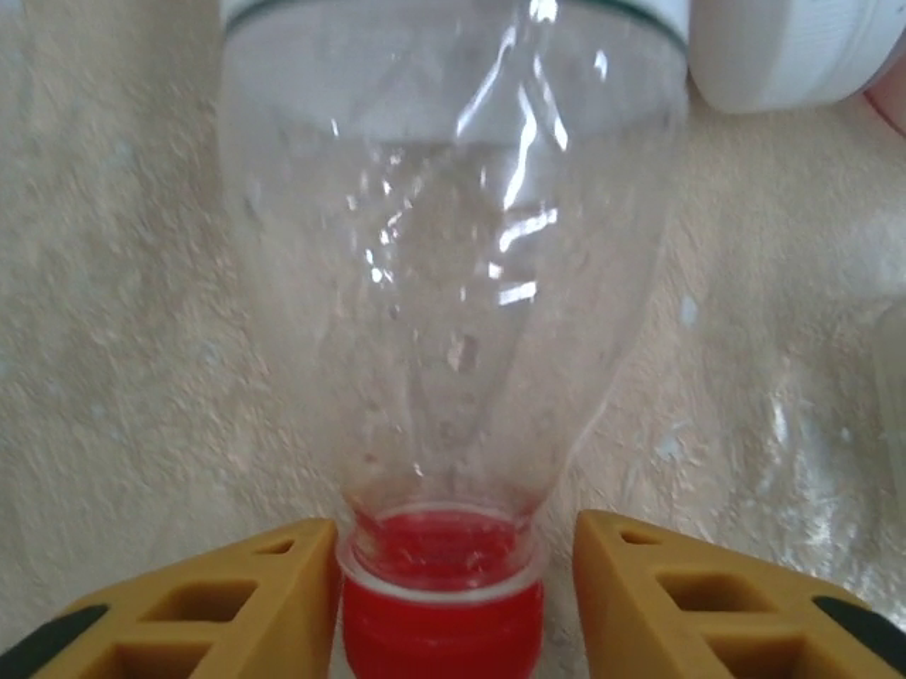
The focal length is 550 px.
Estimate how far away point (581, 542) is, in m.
0.09
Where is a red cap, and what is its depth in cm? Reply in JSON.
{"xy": [394, 637], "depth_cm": 7.4}
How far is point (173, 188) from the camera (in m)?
0.12
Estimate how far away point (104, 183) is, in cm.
12.0
